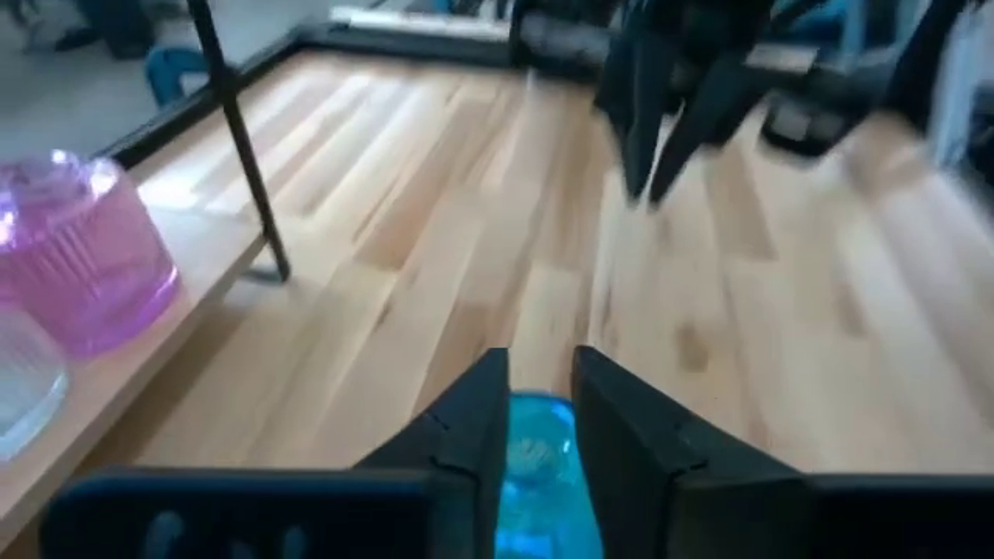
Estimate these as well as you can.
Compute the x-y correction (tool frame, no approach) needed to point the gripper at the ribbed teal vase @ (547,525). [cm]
right 1.0, down 11.3
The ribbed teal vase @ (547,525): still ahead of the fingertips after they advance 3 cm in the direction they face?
yes
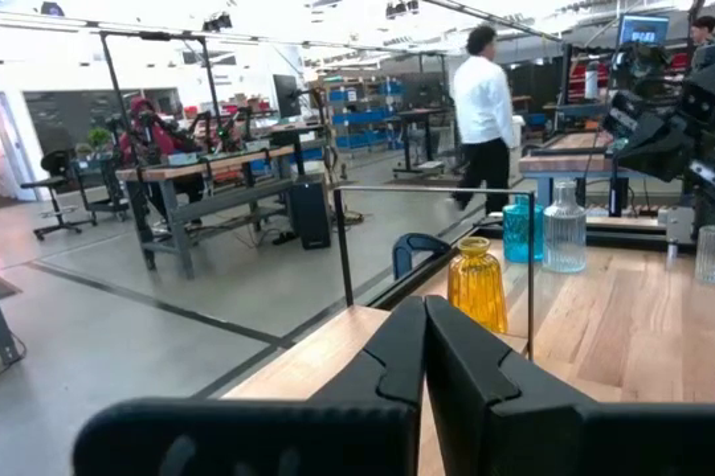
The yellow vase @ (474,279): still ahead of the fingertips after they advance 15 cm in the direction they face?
yes
